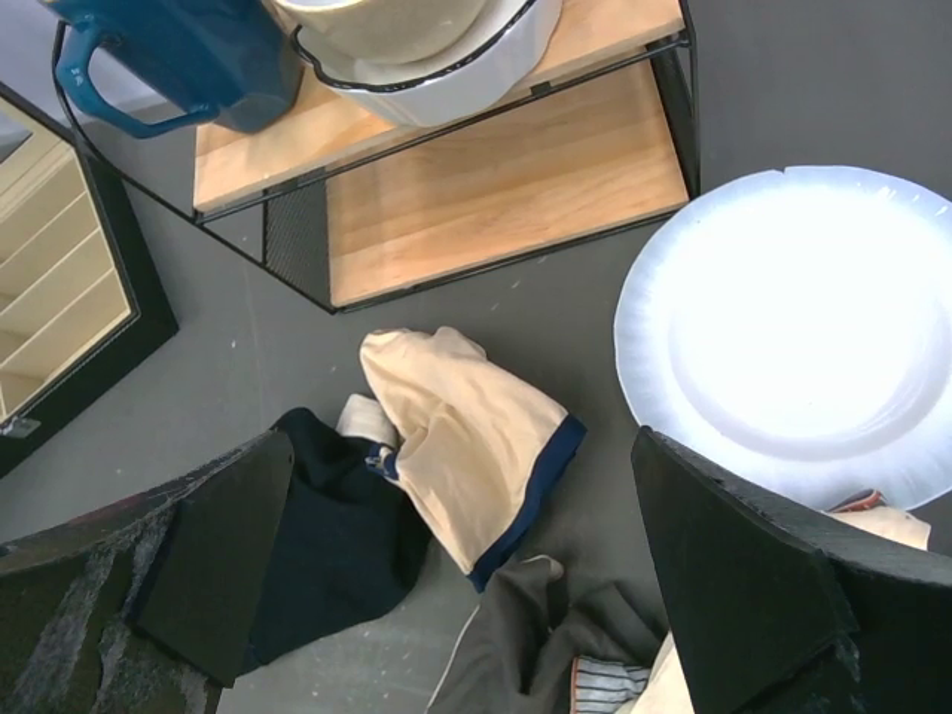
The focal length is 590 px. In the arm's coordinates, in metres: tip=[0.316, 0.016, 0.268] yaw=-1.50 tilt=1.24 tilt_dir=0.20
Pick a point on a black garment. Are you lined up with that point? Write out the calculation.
Black garment: at (348, 554)
Where the gripper would land if lowered vertically: (603, 517)
Error right in the image ≈ -0.162 m
Error up in the image ≈ -0.022 m
Image right, in the arm's axes = (cos(yaw), sin(yaw)) = (cos(-1.50), sin(-1.50)) = (0.071, -0.997)
Image up, in the arm's axes = (-sin(yaw), cos(yaw)) = (0.997, 0.071)
Move = error right × image right + error up × image up = -0.162 × (0.071, -0.997) + (-0.022) × (0.997, 0.071) = (-0.033, 0.160) m
Target = tip + move = (0.316, 0.016) + (-0.033, 0.160) = (0.283, 0.176) m
Length of the move = √((-0.033)² + 0.160²) = 0.163 m
Lined up (within 0.02 m)? 0.163 ≥ 0.02, so no
